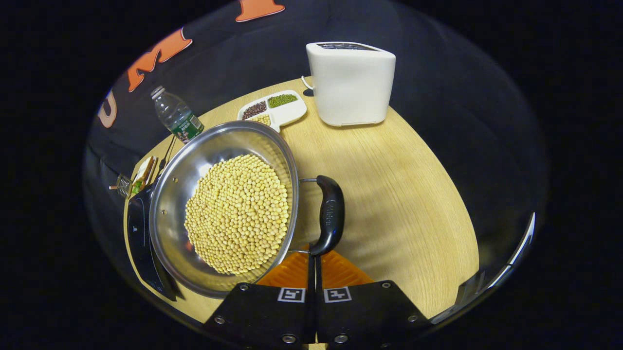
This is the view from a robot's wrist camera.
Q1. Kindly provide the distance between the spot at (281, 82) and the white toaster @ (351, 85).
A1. 15.8 in

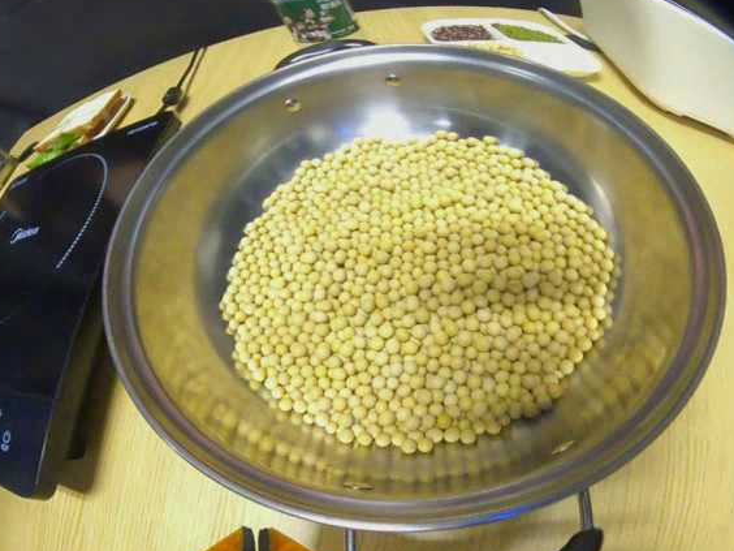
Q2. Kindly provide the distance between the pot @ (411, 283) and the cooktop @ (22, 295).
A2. 10.3 in

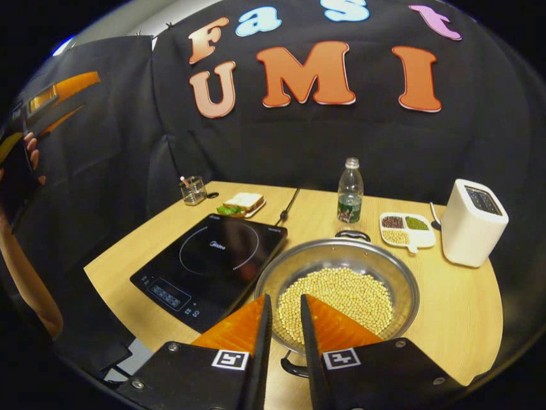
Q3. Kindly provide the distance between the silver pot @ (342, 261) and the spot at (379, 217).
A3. 11.3 in

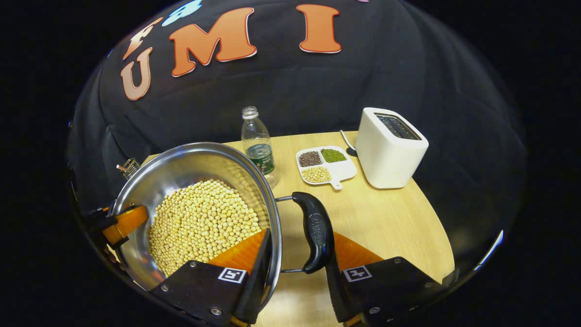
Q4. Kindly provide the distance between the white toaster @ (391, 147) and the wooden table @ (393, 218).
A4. 5.6 in

